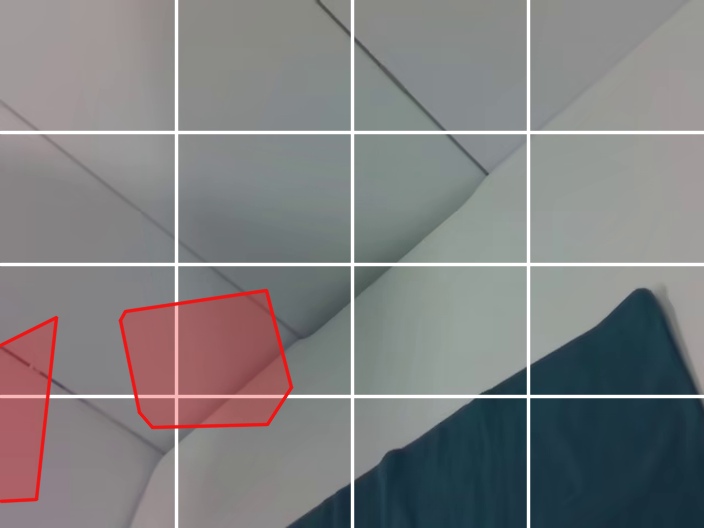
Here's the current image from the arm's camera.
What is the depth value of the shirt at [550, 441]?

0.484 m.

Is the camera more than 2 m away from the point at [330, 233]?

No.

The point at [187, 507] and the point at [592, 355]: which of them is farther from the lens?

The point at [187, 507].

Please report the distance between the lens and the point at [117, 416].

1.187 m.

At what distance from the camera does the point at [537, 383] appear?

0.536 m.

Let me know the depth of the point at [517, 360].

0.579 m.

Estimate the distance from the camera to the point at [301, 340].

1.049 m.

